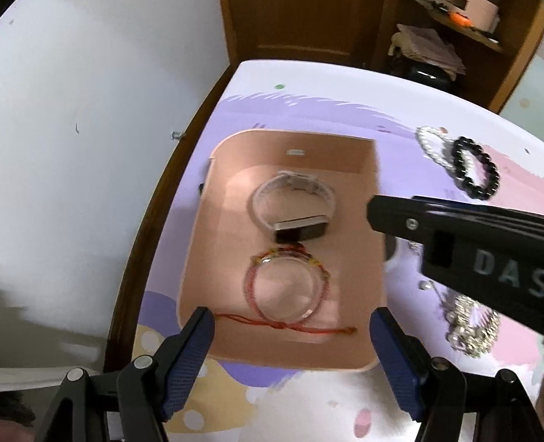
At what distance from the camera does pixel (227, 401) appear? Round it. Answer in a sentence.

The camera is separated from pixel (227, 401) by 0.16 meters.

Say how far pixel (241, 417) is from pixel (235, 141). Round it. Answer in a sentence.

distance from pixel (241, 417) to pixel (235, 141) is roughly 0.22 meters

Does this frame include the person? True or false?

False

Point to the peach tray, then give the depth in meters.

(202, 229), 0.18 meters

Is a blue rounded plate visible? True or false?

False

